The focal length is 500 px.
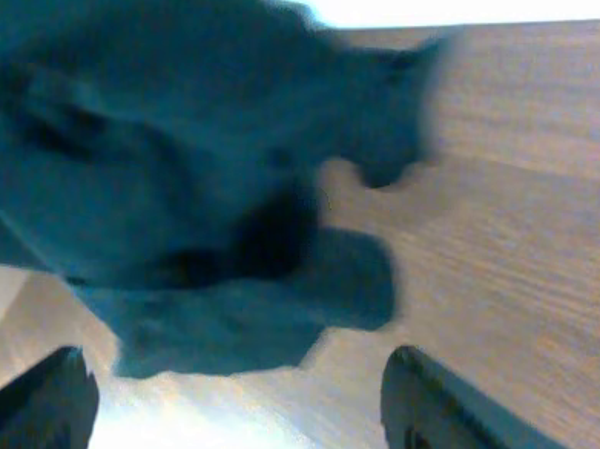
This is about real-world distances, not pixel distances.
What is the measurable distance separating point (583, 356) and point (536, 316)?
37 mm

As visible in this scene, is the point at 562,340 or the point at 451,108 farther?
the point at 451,108

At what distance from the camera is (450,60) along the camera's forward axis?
0.520m

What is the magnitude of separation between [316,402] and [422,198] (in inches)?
7.88

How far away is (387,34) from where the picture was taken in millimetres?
595

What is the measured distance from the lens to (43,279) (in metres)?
0.809

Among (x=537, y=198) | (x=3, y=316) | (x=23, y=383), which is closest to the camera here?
(x=23, y=383)

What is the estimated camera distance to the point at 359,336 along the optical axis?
42.6cm

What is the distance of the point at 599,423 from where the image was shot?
0.313m

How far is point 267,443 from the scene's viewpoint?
0.424m

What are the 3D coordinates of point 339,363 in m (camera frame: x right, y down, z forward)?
(0.032, 0.118, 0.423)

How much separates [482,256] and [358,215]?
0.416 ft

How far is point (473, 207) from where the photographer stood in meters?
0.428

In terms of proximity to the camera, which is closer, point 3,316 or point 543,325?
point 543,325

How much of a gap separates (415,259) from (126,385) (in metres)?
0.361

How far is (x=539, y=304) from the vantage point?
1.193ft

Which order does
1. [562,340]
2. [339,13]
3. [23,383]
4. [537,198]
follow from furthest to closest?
[339,13], [537,198], [562,340], [23,383]

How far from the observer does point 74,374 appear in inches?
3.17

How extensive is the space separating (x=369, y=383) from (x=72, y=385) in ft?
1.143

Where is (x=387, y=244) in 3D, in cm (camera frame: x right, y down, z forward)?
(7.6, 1.8, 45.6)

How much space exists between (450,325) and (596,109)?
0.200 meters

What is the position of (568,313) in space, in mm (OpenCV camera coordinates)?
(176, 59, 351)

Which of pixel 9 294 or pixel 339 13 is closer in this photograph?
pixel 339 13
